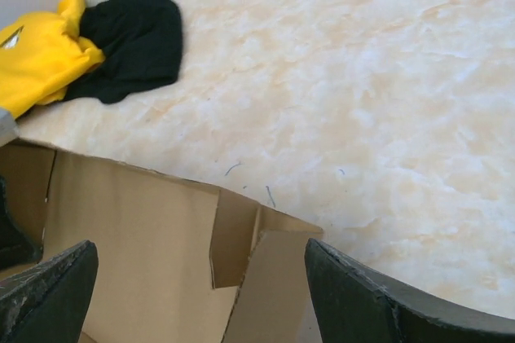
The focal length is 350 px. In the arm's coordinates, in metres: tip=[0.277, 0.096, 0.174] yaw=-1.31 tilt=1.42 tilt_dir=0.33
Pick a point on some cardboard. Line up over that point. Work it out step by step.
Cardboard: pixel (160, 341)
Where the gripper would land: (262, 293)
Error right in the image ≈ -0.115 m
Error up in the image ≈ -0.011 m
Image right, in the arm's axes = (cos(yaw), sin(yaw)) = (cos(-1.31), sin(-1.31)) = (0.258, -0.966)
Image up, in the arm's axes = (-sin(yaw), cos(yaw)) = (0.966, 0.258)
Move = error right · image right + error up · image up = -0.115 · (0.258, -0.966) + (-0.011) · (0.966, 0.258) = (-0.040, 0.108) m
Goal = tip + move = (0.277, 0.096) + (-0.040, 0.108) = (0.237, 0.204) m
Distance to move = √((-0.040)² + 0.108²) = 0.115 m
Lined up already (within 0.02 m)? 0.115 ≥ 0.02, so no
